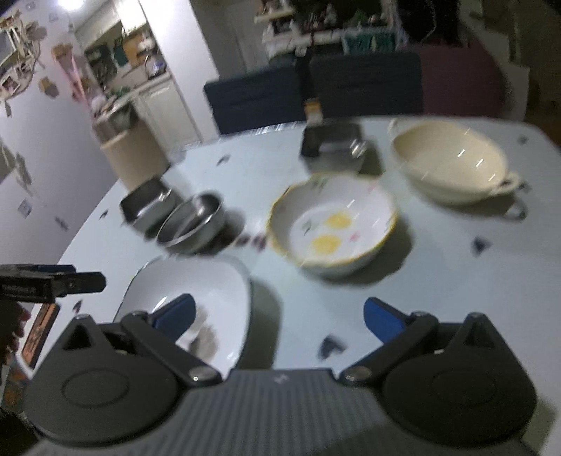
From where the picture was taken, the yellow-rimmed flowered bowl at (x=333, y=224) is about thirty-four centimetres away.
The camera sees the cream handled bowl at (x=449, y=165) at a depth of thirty-five centimetres.
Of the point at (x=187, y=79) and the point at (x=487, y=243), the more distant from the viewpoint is the point at (x=187, y=79).
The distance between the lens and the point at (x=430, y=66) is one hundred nineteen centimetres.
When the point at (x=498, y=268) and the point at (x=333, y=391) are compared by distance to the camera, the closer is the point at (x=333, y=391).
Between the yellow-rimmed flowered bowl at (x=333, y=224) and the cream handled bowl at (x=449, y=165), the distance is twenty-three centimetres.
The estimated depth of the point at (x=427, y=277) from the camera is twenty-five centimetres.
